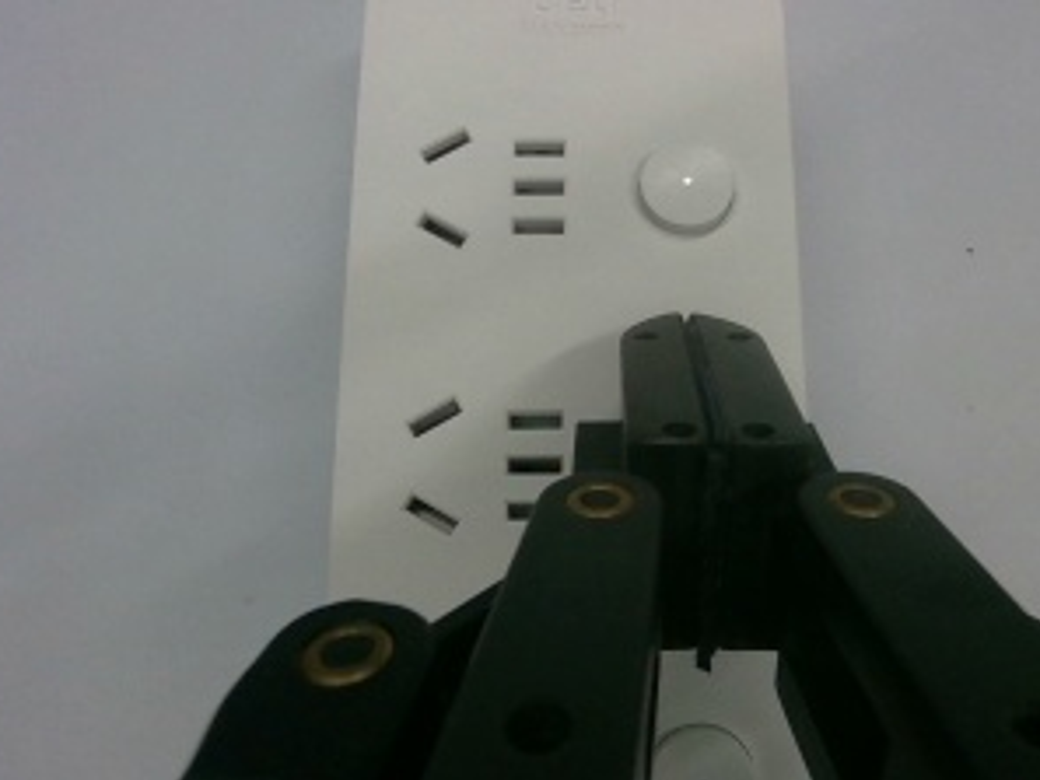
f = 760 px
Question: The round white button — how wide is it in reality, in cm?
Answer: 1.4

